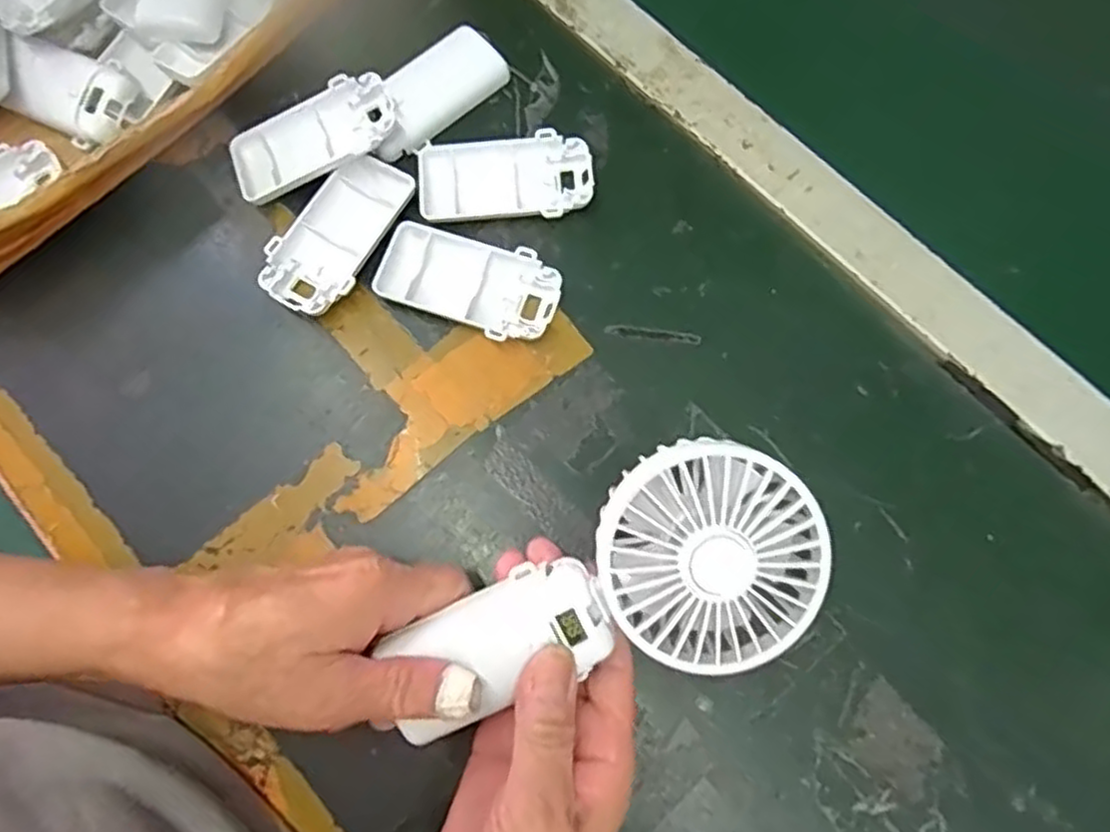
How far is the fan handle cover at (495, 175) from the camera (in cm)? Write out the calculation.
Edges: (416, 178), (593, 171)
True size ≈ 10.0 cm
Size in the image = sqrt((593 - 416)^2 + (178 - 171)^2) = 177 px
Focal length ≈ 710 px
Depth = focal length * true size / size in the image = 710 * 10.0 / 177 = 40.1 cm
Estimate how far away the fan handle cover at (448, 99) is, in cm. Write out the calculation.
Edges: (374, 153), (504, 58)
True size ≈ 9.4 cm
Size in the image = sqrt((504 - 374)^2 + (153 - 58)^2) = 161 px
Depth = focal length * true size / size in the image = 710 * 9.4 / 161 = 41.5 cm
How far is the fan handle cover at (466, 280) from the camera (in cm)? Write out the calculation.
Edges: (385, 249), (555, 313)
True size ≈ 9.8 cm
Size in the image = sqrt((555 - 385)^2 + (313 - 249)^2) = 182 px
Depth = focal length * true size / size in the image = 710 * 9.8 / 182 = 38.2 cm
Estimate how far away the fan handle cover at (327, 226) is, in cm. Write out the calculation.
Edges: (380, 160), (284, 306)
True size ≈ 9.6 cm
Size in the image = sqrt((380 - 284)^2 + (306 - 160)^2) = 175 px
Depth = focal length * true size / size in the image = 710 * 9.6 / 175 = 38.9 cm
